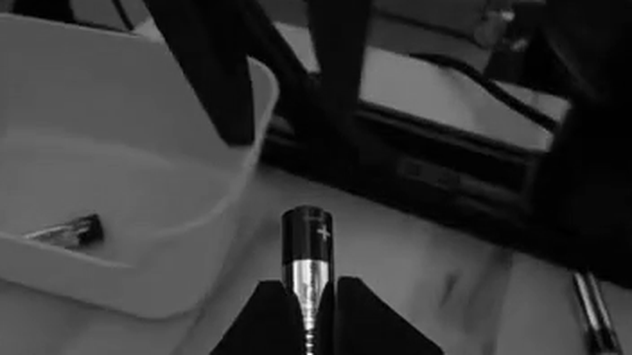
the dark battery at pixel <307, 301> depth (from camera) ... 9.7 cm.
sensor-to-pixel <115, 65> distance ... 33.9 cm.
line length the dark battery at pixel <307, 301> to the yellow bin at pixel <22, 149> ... 32.5 cm.
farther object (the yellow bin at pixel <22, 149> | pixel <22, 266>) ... The yellow bin at pixel <22, 149>.
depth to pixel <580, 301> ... 31.8 cm.
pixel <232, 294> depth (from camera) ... 30.0 cm.
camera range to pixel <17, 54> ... 33.9 cm.
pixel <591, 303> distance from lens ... 31.3 cm.
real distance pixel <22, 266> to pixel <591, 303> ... 28.2 cm.
